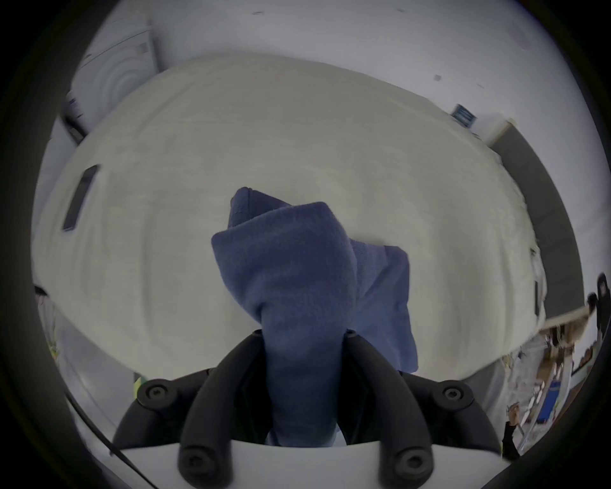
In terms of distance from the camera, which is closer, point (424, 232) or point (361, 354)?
point (361, 354)

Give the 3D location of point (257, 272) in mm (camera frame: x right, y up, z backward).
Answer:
(-24, -14, -87)

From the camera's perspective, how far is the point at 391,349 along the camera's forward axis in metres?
0.19

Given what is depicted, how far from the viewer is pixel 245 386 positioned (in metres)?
0.05

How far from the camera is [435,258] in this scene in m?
0.24

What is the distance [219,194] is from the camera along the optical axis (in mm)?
218

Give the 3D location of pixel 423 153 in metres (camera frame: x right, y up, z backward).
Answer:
(0.291, 0.228, -0.347)

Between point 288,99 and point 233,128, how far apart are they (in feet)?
0.53

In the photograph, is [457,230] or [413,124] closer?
[457,230]

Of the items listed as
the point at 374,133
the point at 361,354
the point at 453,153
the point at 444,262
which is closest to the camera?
the point at 361,354

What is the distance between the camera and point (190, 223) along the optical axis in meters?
0.20

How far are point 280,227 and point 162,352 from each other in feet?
0.70

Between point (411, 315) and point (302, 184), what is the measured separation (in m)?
0.24

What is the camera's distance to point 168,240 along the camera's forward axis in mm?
186

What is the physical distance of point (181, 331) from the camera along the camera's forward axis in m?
0.16

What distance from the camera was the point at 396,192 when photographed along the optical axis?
0.27 meters

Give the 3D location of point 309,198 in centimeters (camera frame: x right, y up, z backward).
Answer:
(0.4, 6.3, -23.8)

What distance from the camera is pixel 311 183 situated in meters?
0.25

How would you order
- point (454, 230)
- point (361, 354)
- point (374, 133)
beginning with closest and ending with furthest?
point (361, 354) → point (454, 230) → point (374, 133)

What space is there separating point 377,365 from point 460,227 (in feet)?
1.23

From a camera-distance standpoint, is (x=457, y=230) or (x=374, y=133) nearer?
(x=457, y=230)

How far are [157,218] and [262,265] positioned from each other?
217 millimetres

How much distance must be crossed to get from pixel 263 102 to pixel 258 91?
6.9 centimetres
